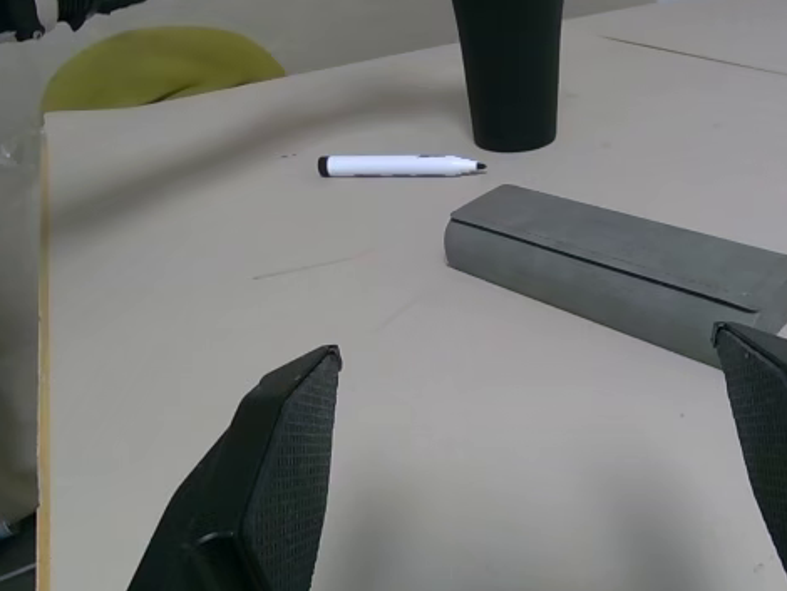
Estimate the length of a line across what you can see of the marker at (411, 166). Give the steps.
True size ≈ 11.1 cm
Edge pixels: (318, 166), (486, 166)
Size in the image = 486 - 318 = 168 px
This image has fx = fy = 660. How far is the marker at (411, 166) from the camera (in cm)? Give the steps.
Depth = focal length · true size / size in the image = 660 · 11.1 / 168 = 43.6 cm
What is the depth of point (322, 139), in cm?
50.4
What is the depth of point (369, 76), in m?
0.659
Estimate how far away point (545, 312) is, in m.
0.299
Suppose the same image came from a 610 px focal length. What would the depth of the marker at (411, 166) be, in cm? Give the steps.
Depth = focal length · true size / size in the image = 610 · 11.1 / 168 = 40.3 cm
